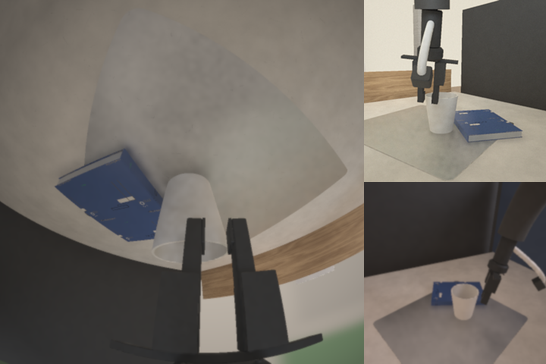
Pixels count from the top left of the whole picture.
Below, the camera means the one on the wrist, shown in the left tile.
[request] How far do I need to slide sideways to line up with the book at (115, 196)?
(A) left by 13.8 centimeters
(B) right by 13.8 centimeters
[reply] A
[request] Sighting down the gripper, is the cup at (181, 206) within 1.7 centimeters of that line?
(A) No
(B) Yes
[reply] A
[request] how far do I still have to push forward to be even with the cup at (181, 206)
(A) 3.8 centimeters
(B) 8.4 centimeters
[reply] A
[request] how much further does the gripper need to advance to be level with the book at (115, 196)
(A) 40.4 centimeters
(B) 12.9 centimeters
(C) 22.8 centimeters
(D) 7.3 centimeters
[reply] D
